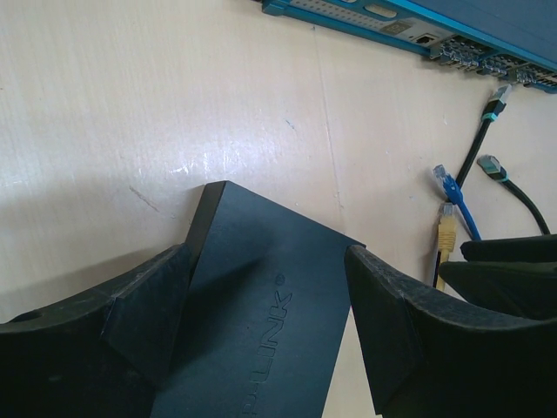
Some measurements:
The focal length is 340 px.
Can you tell how far the box at pixel (261, 323) is from the camera (centimetres)? Tell me briefly.
Answer:
Around 15.8 cm.
Can you tell how far pixel (437, 387) is from the camera (centimetres)? Tell me briefly.
Answer:
Around 6.8 cm.
Can you tell how far pixel (405, 57) is from the camera (centimetres)? Tell me briefly.
Answer:
Around 26.4 cm.
Can you tell how far pixel (175, 137) is from the camera (centimetres)? Tell me briefly.
Answer:
Around 16.5 cm.
Can you tell how far pixel (219, 151) is from the camera (centimetres)? Tell me briefly.
Answer:
Around 17.8 cm.
Can you tell how far pixel (60, 163) is from the camera (centimetres)? Tell me briefly.
Answer:
Around 13.9 cm.
Distance, pixel (168, 353) to the box at pixel (261, 323) (centimetres)? Tell me briefly.
Answer:
4.7 cm or so.
Length of the straight line joining pixel (60, 163) and pixel (175, 137) (centimetres)? Tell me briefly.
Answer:
Somewhere around 5.0 cm.
